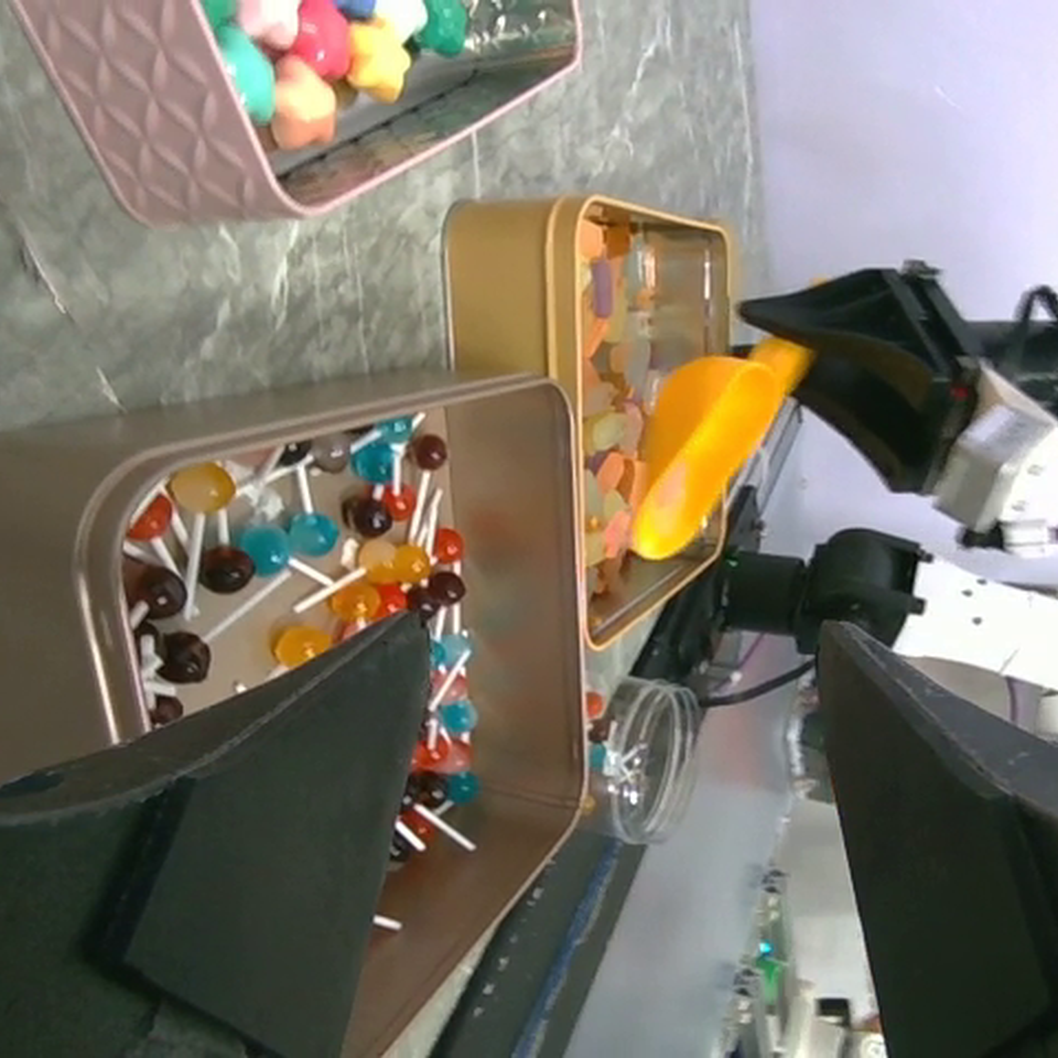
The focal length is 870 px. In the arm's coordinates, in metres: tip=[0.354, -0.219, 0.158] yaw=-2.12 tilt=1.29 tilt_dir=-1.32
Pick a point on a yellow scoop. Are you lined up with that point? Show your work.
Yellow scoop: at (715, 408)
Going straight down, the gripper lands at: (67, 574)
Gap right in the picture ≈ 0.247 m
Gap up in the picture ≈ 0.047 m
Picture right, in the arm's axes = (cos(yaw), sin(yaw)) = (cos(-2.12), sin(-2.12)) = (-0.522, -0.853)
Picture up, in the arm's axes = (-sin(yaw), cos(yaw)) = (0.853, -0.522)
Move = gap right × picture right + gap up × picture up = 0.247 × (-0.522, -0.853) + 0.047 × (0.853, -0.522) = (-0.089, -0.235) m
New position = tip + move = (0.354, -0.219) + (-0.089, -0.235) = (0.265, -0.454) m
Distance to move = √((-0.089)² + (-0.235)²) = 0.251 m
Lined up (within 0.02 m)? 0.251 ≥ 0.02, so no
